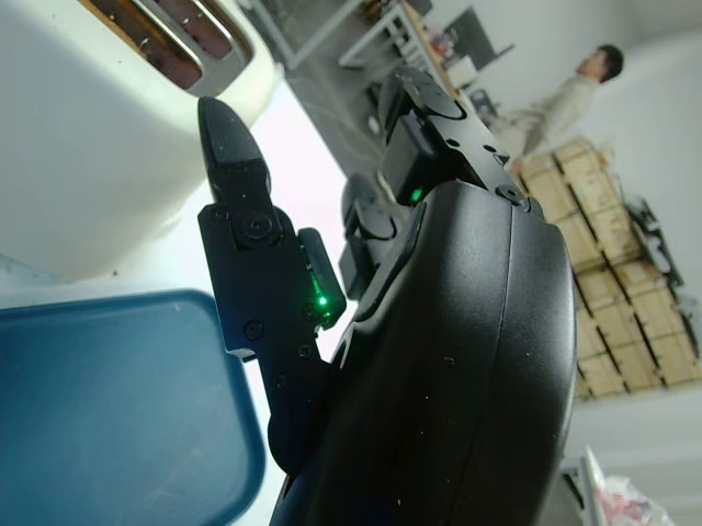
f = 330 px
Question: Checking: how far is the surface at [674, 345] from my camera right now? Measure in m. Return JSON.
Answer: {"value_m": 2.579}

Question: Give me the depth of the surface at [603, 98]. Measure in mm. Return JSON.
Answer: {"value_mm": 2705}

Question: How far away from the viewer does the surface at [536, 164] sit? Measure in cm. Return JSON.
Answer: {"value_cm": 281.2}

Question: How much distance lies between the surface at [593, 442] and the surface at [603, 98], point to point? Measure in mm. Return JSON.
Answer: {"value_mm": 2958}

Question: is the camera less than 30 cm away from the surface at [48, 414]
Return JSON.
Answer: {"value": true}

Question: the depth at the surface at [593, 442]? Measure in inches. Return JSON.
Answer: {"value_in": 112.9}

